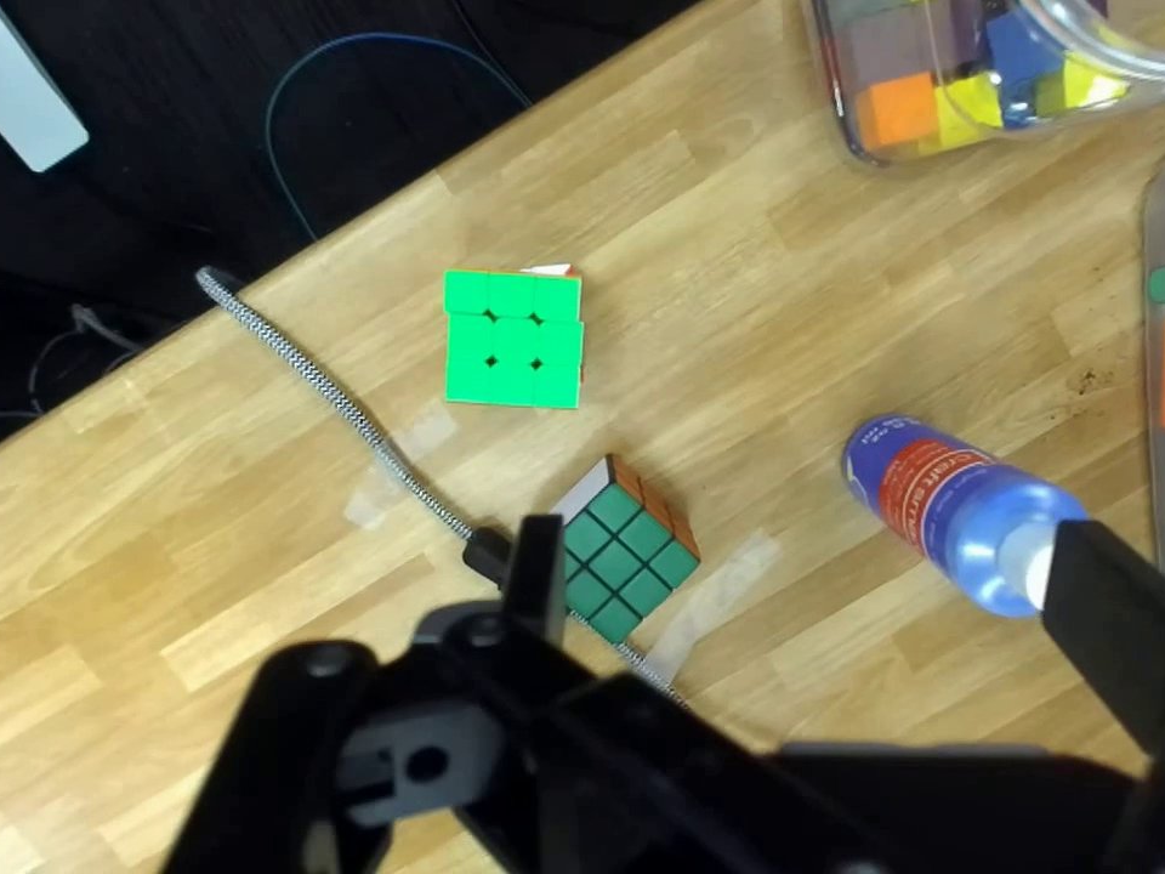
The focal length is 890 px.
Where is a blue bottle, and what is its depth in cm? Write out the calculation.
Position in the image: (950, 510)
Opposite edges: (928, 559), (982, 450)
Apparent size = sqrt((982 - 928)^2 + (559 - 450)^2) = 122 px
Physical size ≈ 4.7 cm
Depth = focal length * physical size / apparent size = 890 * 4.7 / 122 = 34.3 cm
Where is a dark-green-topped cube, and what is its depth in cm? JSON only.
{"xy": [623, 556], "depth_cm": 38.7}
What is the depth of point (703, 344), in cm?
42.6
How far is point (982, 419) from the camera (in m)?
0.443
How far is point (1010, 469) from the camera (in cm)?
32.8
